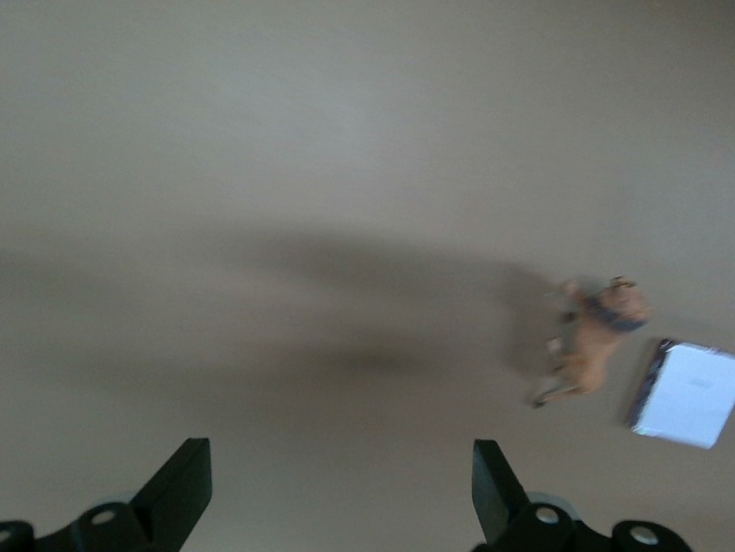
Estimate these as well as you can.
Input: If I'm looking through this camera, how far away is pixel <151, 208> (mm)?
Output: roughly 332 millimetres
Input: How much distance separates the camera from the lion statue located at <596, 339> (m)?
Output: roughly 0.340 metres
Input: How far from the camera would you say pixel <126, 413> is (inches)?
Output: roughly 14.5 inches
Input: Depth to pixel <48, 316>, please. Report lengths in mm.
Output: roughly 345 millimetres
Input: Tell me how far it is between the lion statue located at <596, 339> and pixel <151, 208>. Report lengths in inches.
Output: roughly 13.9 inches
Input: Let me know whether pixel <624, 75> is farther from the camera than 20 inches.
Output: no
